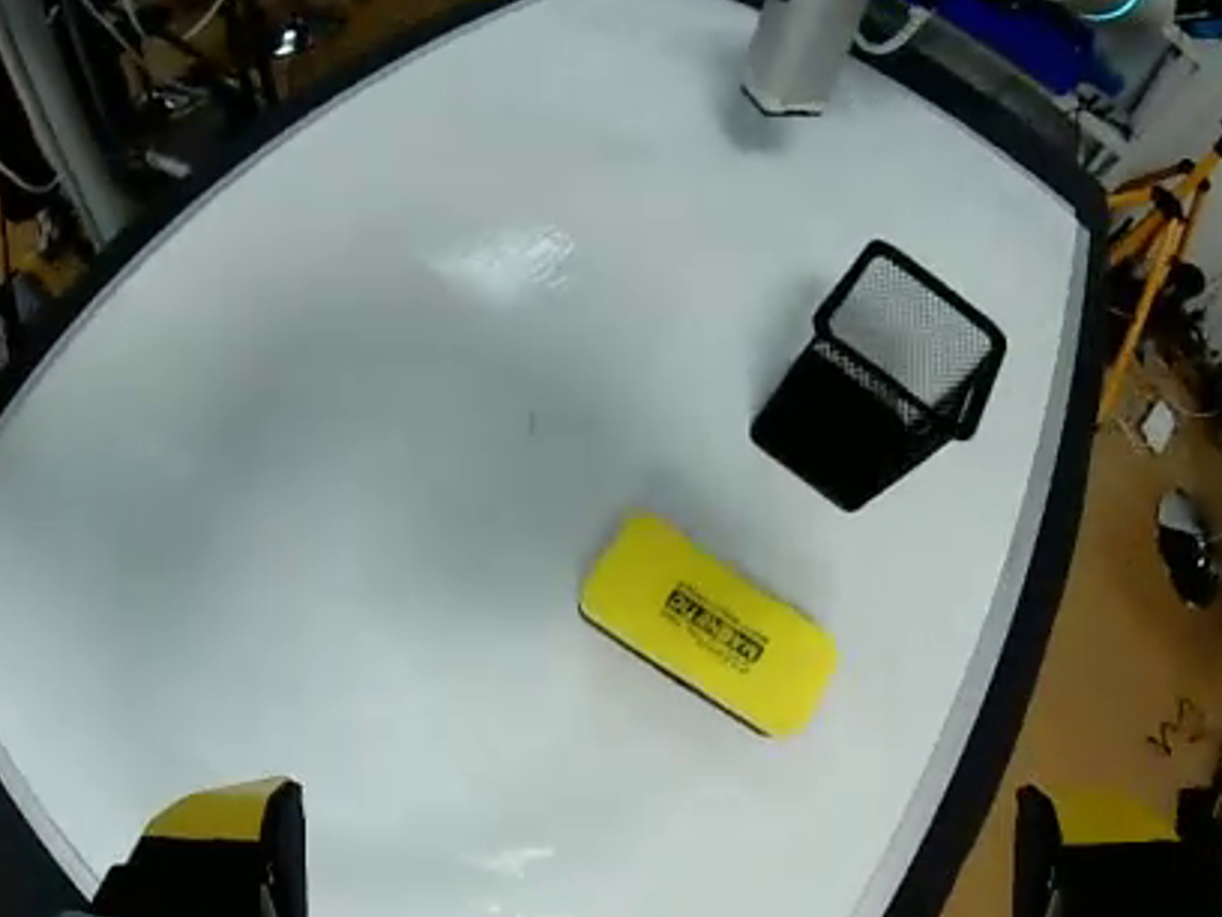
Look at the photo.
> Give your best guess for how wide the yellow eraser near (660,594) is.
I'd estimate 5.1 centimetres.
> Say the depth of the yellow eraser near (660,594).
26.2 centimetres from the camera.
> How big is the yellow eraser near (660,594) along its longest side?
I'd say 11.0 centimetres.
